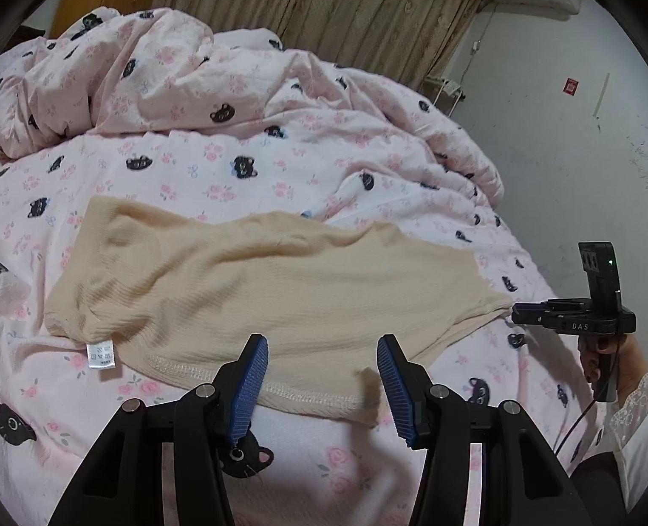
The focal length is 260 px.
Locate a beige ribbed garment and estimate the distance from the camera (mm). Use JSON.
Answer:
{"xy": [276, 285], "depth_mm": 168}

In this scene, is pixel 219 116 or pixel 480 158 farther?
pixel 480 158

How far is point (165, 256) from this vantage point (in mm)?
144

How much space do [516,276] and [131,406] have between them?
495 millimetres

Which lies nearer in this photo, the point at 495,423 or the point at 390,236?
the point at 495,423

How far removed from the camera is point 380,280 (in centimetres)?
21.7

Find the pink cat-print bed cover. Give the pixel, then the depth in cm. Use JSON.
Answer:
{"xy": [233, 170], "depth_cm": 25.9}

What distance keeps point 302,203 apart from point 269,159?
0.246 feet

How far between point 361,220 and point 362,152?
14.2 centimetres

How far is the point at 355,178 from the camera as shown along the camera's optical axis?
0.309m

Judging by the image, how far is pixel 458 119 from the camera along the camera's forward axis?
1.558m

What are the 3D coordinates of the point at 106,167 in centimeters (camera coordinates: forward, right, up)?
(19.9, -23.9, 11.0)

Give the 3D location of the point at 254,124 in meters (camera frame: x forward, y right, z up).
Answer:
(0.308, -0.092, 0.188)

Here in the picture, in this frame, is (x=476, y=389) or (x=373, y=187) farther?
(x=373, y=187)

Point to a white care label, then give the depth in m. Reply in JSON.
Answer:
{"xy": [100, 355], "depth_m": 0.086}

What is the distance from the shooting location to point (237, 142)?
285mm

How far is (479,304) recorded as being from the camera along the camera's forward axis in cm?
24.8

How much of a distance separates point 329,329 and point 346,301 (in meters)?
0.030

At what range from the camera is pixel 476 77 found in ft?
4.392

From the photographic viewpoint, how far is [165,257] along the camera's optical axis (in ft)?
0.467

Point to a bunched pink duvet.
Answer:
(148, 73)
